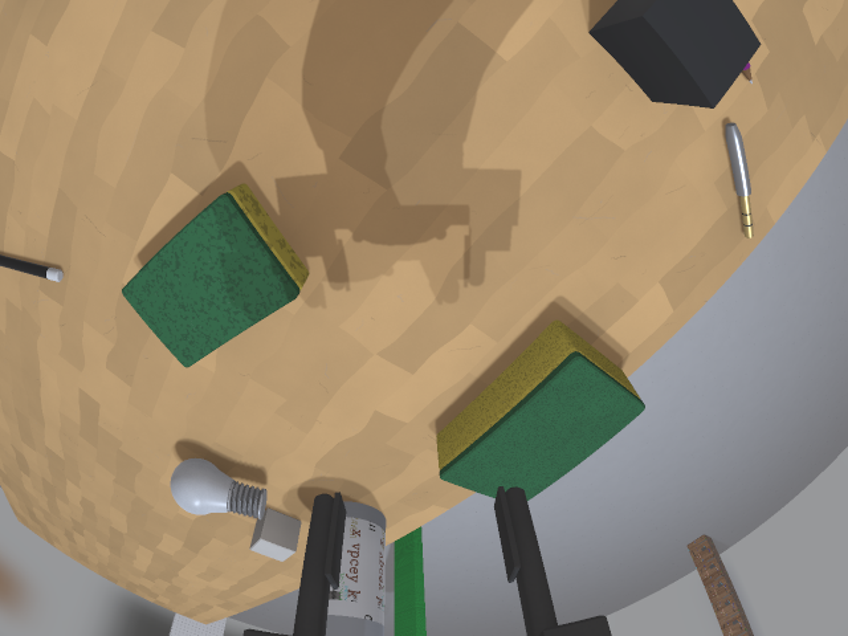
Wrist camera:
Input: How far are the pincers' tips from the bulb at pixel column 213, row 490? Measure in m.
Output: 0.195 metres
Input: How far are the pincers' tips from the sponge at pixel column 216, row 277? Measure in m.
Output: 0.125 metres
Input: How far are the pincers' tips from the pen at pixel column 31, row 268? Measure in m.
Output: 0.277 metres
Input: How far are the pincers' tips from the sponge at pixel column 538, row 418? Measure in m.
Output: 0.091 metres
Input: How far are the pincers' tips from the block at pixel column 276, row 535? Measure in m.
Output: 0.229 metres
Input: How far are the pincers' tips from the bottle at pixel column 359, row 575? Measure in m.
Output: 0.168 metres
